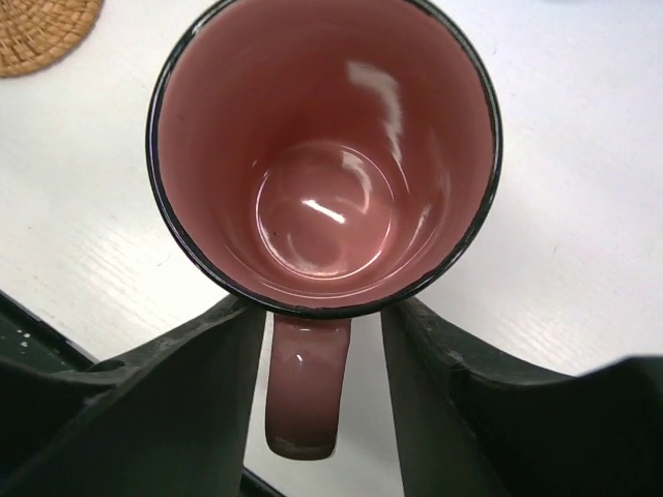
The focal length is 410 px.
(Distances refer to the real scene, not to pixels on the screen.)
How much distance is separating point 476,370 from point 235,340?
0.191 feet

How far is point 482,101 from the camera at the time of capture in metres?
0.094

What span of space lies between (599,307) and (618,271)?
0.85 inches

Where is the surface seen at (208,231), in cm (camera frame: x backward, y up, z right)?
(-10.5, 0.4, -3.1)

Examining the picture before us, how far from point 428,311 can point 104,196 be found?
18.1 cm

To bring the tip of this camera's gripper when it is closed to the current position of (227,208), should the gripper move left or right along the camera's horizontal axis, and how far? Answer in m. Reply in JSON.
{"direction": "left", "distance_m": 0.029}

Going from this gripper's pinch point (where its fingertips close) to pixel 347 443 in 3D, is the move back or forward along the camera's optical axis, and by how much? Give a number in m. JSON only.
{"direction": "forward", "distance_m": 0.053}

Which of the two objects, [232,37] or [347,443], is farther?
[347,443]

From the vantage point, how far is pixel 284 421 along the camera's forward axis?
110mm

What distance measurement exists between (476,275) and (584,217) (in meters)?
0.067

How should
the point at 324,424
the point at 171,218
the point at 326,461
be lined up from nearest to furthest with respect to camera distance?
1. the point at 171,218
2. the point at 324,424
3. the point at 326,461

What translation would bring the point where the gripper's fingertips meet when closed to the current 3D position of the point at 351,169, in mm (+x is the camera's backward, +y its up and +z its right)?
(-1, 47, 11)

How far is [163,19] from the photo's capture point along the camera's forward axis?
222 mm

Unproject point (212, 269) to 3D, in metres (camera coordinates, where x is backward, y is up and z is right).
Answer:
(-0.089, -0.005, -0.025)

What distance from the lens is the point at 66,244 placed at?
0.210 meters

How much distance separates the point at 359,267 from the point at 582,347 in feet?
0.461

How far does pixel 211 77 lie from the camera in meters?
0.104

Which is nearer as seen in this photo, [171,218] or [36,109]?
[171,218]

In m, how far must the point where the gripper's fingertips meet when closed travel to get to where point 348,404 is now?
0.083

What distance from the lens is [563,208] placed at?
0.214 meters

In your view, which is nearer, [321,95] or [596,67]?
[321,95]

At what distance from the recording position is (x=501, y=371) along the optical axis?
0.236 feet

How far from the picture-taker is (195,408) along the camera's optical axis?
7.2cm

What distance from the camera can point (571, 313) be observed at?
0.209 metres

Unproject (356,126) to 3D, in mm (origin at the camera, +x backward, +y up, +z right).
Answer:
(-138, 40, 10)

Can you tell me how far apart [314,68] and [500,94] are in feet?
0.477

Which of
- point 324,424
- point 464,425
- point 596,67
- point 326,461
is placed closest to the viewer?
point 464,425
